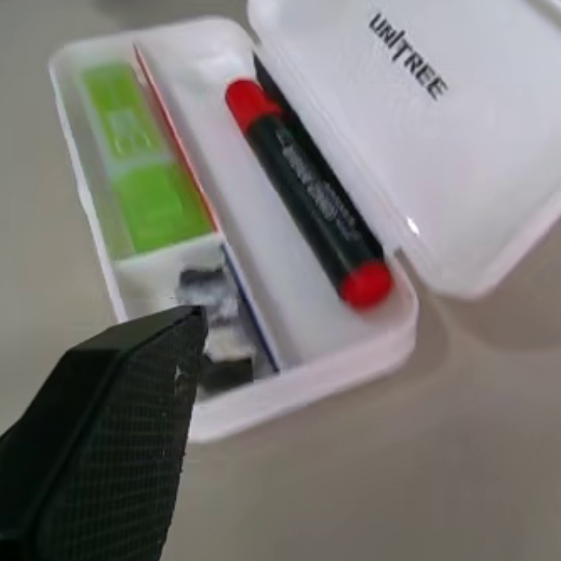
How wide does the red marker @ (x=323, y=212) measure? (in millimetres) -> 17
